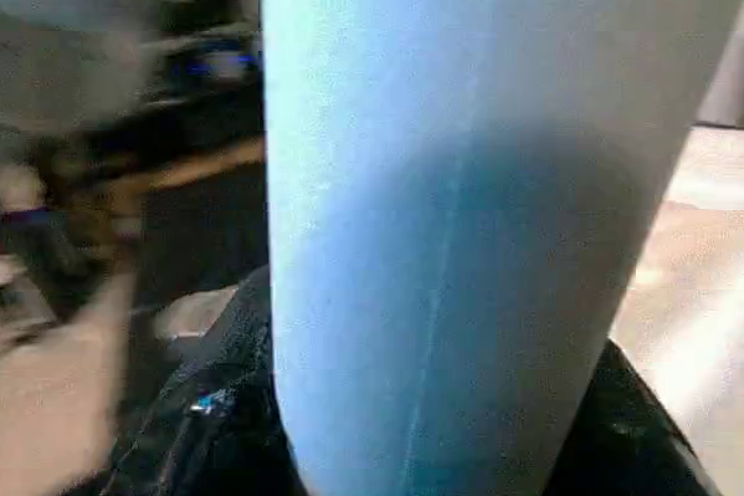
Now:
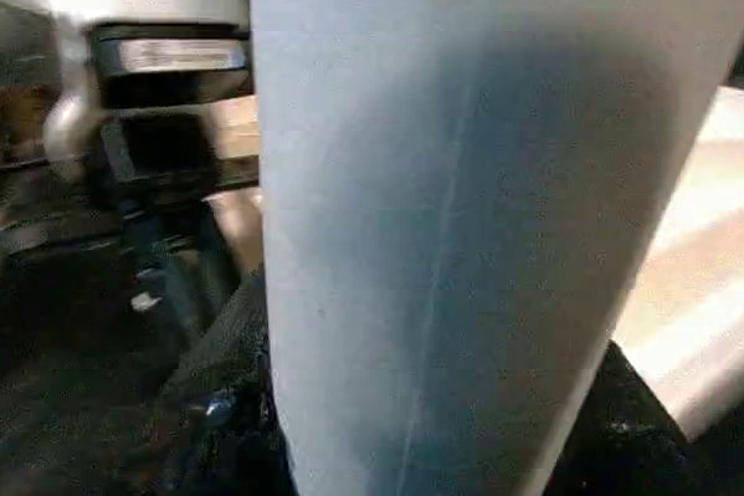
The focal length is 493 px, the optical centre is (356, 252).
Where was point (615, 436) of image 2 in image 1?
on the gripper
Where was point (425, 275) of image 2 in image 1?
moved
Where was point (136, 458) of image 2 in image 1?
on the gripper
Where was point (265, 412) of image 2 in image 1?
on the gripper
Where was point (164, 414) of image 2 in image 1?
on the gripper
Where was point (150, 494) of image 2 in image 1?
on the gripper
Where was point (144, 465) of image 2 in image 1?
on the gripper
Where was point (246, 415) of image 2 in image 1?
on the gripper
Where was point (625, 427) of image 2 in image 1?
on the gripper
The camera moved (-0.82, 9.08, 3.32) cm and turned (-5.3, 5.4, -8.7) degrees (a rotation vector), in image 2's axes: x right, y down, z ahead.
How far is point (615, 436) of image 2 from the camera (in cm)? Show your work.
Match in image 1: it moves with the camera, so can't triangulate
Depth by eye ≈ 6.5 cm
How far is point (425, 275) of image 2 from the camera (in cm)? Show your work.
Match in image 1: it moved, so can't triangulate
Depth by eye ≈ 5.1 cm
